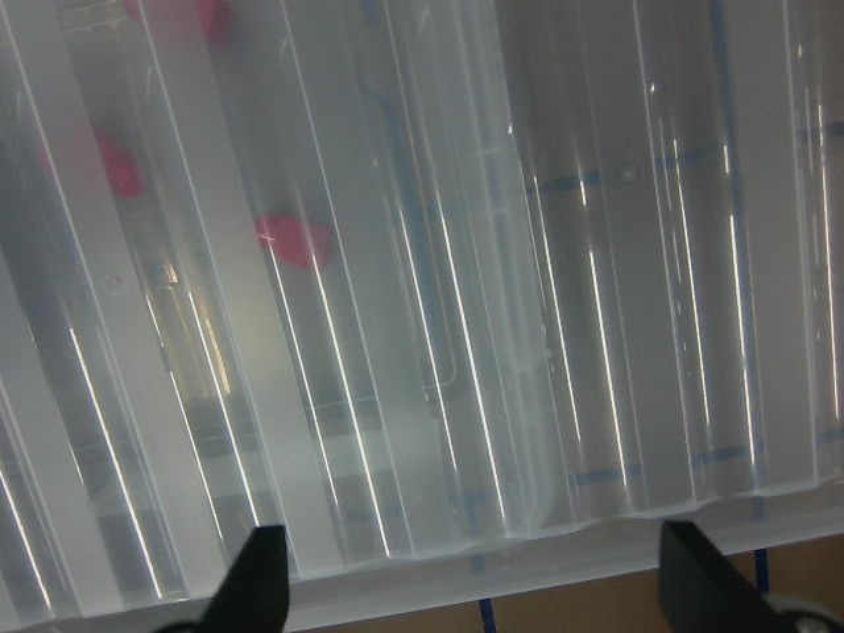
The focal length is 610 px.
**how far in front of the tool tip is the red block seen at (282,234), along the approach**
Around 0.137 metres

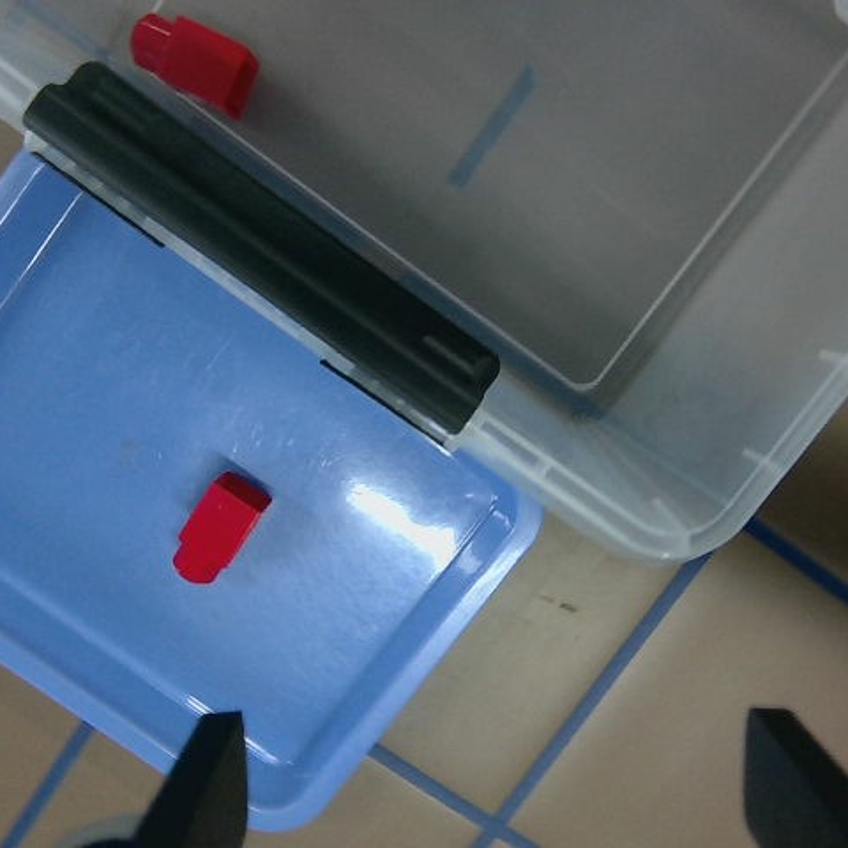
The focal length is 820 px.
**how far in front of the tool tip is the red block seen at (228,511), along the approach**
Around 0.280 metres

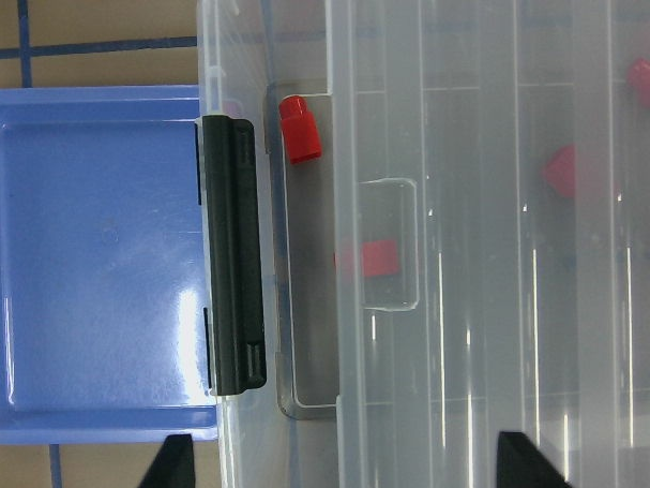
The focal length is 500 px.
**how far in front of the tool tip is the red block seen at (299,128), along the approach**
Around 0.307 metres

